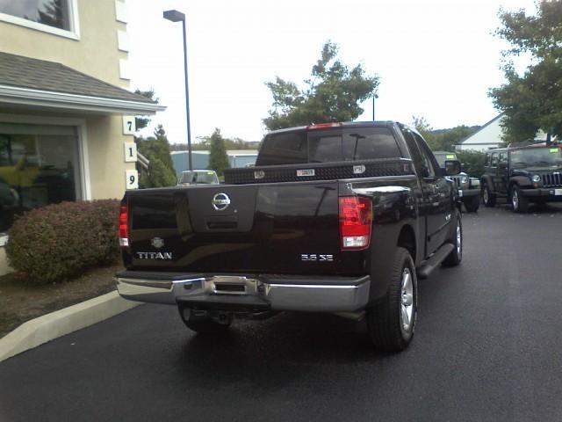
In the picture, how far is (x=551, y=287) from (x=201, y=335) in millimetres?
4099

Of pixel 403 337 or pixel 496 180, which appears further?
pixel 496 180

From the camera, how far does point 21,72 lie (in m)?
7.15

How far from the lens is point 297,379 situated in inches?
151

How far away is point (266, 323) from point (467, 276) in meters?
3.12

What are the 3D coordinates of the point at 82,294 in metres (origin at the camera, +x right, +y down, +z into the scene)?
(-2.29, 0.97, 6.03)

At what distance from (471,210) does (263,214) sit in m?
13.3

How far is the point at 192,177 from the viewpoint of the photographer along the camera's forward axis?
17.3 m

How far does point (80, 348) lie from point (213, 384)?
163 cm

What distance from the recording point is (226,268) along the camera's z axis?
3.84m

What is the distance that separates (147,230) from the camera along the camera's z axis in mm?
4051

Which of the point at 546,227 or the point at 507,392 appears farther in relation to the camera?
the point at 546,227

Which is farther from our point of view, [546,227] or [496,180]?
[496,180]

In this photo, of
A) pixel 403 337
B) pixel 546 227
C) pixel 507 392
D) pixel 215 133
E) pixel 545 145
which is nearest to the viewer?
pixel 507 392

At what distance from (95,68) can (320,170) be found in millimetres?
6307

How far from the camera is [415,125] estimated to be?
190 feet

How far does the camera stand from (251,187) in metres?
3.71

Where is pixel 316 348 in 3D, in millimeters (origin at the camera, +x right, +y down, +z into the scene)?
(304, 1175, 4449)

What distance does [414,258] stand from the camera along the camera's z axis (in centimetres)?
486

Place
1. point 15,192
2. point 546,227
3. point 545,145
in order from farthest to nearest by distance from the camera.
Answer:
1. point 545,145
2. point 546,227
3. point 15,192

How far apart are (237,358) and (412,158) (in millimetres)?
2679

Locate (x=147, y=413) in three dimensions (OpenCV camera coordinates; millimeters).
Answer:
(-872, 1327, 3412)

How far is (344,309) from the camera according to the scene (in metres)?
3.40
